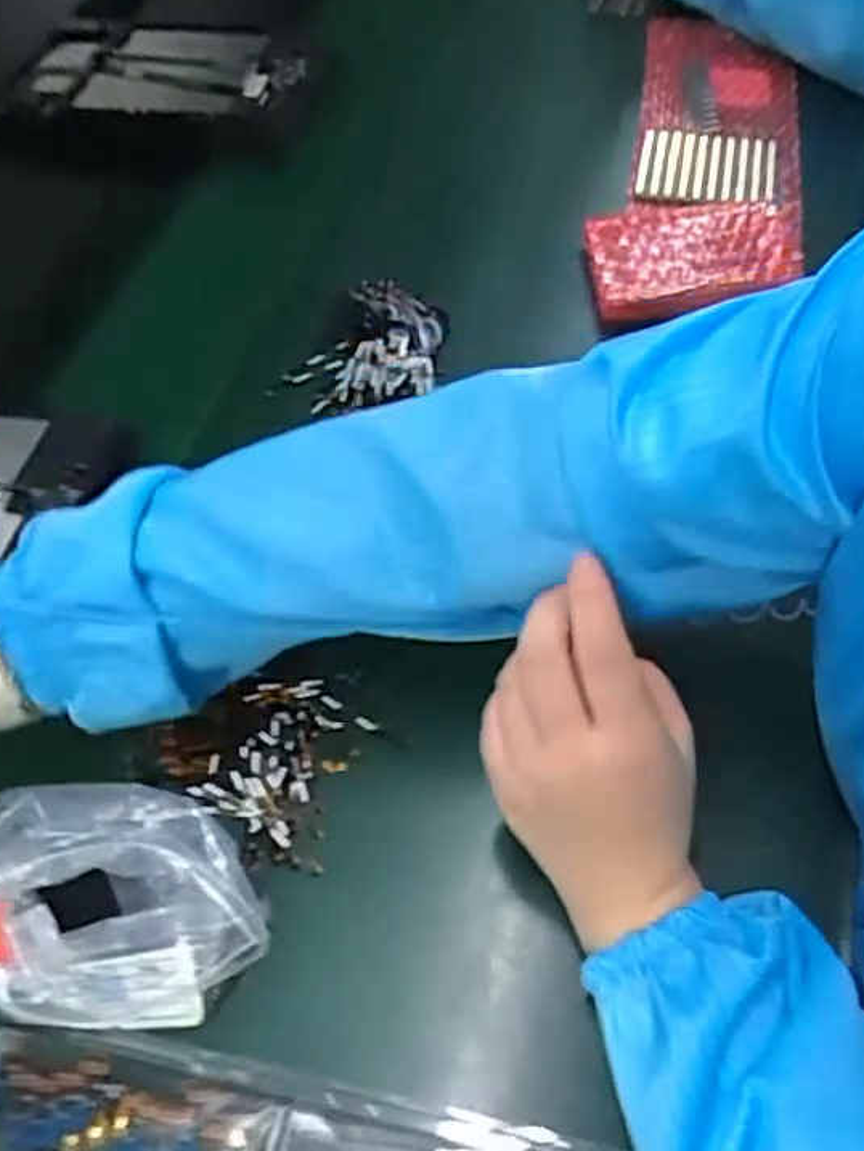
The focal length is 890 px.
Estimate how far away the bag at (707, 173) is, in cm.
65.1
